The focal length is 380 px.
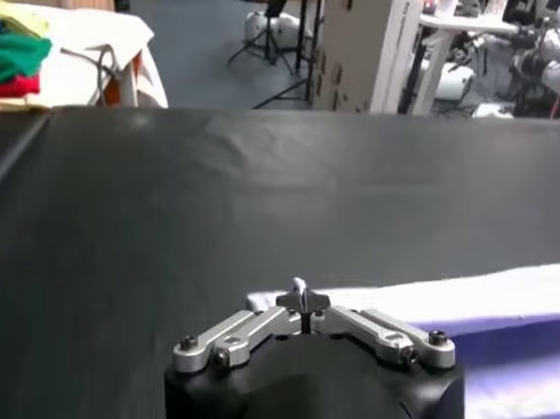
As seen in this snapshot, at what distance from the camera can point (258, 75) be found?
299.5 cm

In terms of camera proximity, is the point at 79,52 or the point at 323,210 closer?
the point at 323,210

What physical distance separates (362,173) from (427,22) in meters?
1.071

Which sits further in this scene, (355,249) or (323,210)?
(323,210)

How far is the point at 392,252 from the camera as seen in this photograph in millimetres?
360

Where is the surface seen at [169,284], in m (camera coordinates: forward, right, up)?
(0.309, -0.091, -0.061)

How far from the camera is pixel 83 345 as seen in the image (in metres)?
0.261

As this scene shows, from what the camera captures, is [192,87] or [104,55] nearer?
[104,55]

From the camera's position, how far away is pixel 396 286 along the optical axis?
321 millimetres

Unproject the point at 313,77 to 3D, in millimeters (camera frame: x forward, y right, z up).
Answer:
(2184, 194, 767)

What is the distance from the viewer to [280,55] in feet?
11.044

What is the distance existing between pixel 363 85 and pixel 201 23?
331.8 cm

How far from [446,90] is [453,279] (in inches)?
111.87

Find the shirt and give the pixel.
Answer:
(516, 298)

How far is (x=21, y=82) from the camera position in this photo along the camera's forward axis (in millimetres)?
507

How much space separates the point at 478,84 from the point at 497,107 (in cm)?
137.6

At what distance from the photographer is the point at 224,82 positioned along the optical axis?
2.816 m

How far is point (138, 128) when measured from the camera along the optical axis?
19.83 inches
